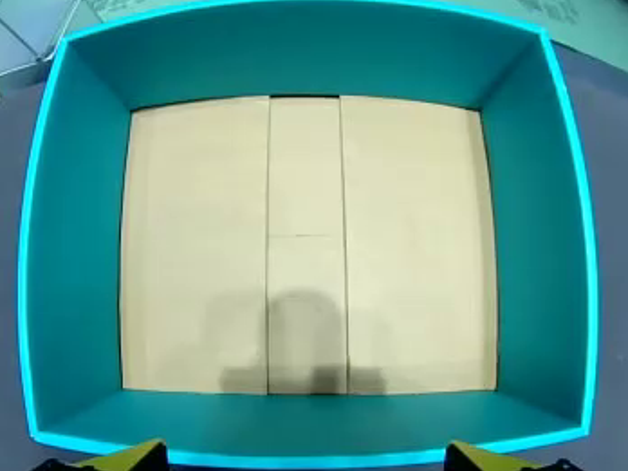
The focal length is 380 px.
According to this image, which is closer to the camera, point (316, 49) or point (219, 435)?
point (219, 435)

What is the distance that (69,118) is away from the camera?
0.231 metres

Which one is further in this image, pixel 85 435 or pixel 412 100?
pixel 412 100

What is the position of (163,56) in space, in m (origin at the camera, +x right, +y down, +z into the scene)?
(-0.118, -0.148, 0.267)

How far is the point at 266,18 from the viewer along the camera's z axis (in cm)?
24.0

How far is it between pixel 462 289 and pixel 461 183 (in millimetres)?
100

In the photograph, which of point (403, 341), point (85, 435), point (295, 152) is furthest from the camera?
point (295, 152)

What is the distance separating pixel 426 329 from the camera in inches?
12.49

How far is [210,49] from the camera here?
269 mm

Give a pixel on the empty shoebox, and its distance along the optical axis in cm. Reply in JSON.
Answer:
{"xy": [305, 430], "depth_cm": 21.9}

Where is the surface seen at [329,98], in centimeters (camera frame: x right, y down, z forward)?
(1.4, -13.3, 35.3)

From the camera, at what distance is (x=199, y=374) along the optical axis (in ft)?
1.012

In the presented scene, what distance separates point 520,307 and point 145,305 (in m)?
0.328

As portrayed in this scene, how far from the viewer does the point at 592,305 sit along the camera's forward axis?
192 millimetres

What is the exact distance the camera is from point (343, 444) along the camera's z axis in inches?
7.59

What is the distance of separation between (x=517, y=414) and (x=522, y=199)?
0.171m

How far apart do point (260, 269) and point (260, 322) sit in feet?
0.147

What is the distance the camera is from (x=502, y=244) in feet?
1.043
